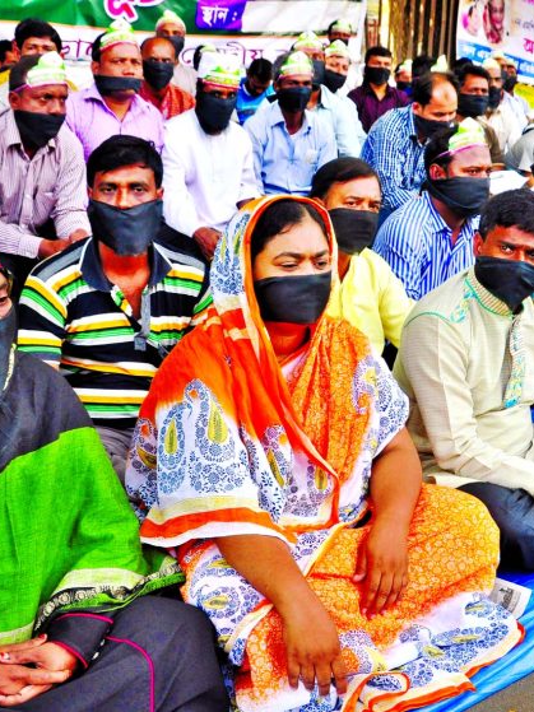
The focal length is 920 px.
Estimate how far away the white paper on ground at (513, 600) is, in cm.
298.6
